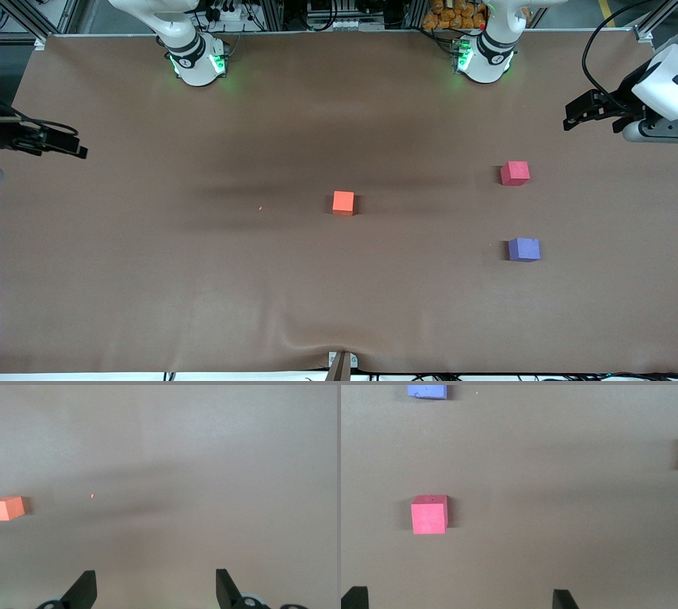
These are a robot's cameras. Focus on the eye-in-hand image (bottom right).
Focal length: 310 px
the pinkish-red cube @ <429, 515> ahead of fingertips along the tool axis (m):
0.41
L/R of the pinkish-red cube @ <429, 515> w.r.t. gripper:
left
